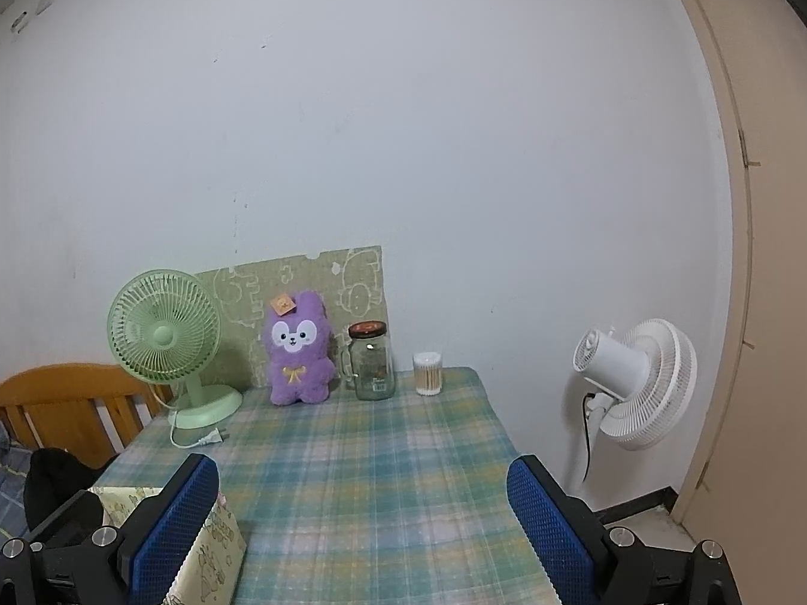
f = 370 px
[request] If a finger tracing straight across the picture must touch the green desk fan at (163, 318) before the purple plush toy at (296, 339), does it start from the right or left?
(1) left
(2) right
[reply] 1
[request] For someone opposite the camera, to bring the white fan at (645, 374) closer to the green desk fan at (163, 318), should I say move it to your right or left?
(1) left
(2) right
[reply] 2
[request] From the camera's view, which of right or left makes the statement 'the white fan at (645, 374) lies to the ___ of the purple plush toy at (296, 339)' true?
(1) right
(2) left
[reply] 1
